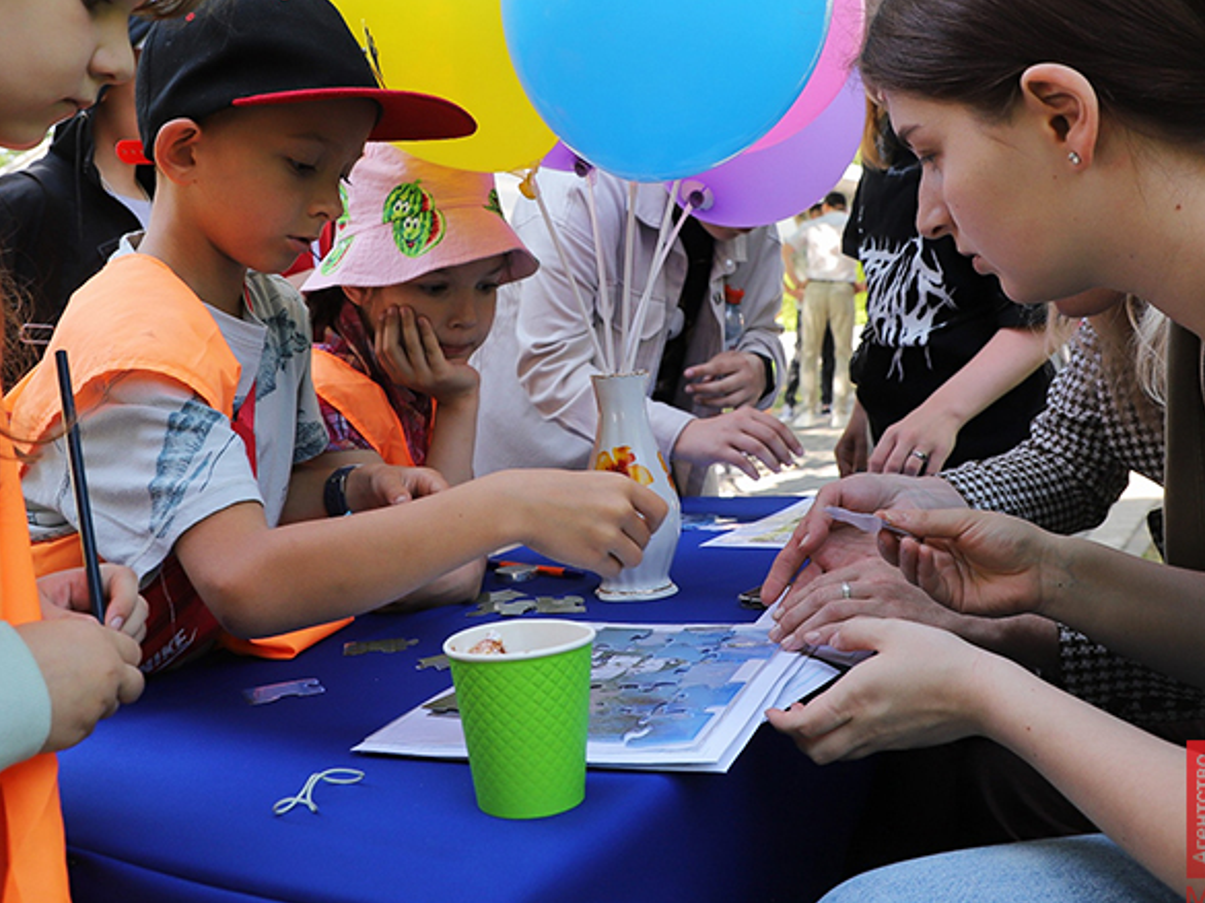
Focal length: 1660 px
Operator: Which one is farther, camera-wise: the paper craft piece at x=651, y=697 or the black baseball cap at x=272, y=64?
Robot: The black baseball cap.
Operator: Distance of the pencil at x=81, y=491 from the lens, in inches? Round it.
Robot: Roughly 36 in.
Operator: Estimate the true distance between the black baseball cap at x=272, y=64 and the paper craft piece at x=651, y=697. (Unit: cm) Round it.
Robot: Roughly 53 cm.
